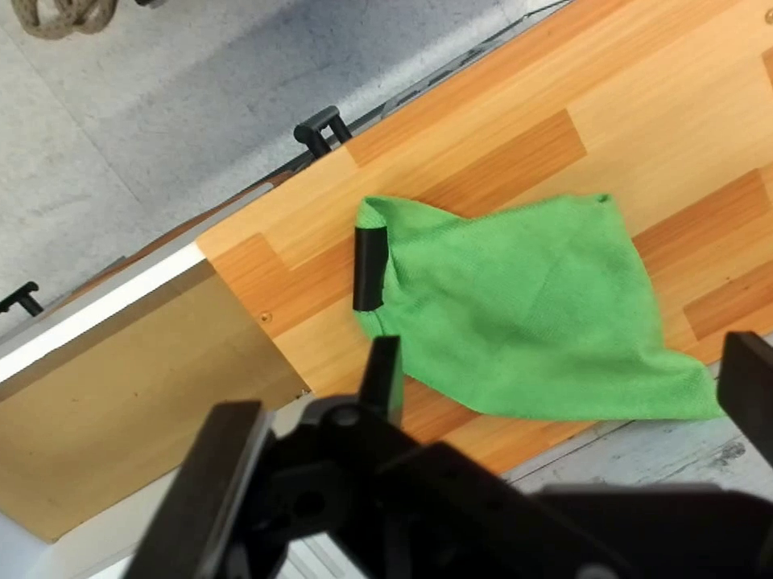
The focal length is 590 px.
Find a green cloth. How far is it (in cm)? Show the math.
Pixel: (521, 314)
Edges: (353, 310), (658, 306)
Size in the image = √((658 - 353)² + (310 - 306)²) = 305 px
True size ≈ 17.2 cm
Distance = focal length × true size / size in the image = 590 × 17.2 / 305 = 33.3 cm
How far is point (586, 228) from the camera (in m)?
0.309
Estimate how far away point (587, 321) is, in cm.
31.0
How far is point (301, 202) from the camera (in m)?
0.343
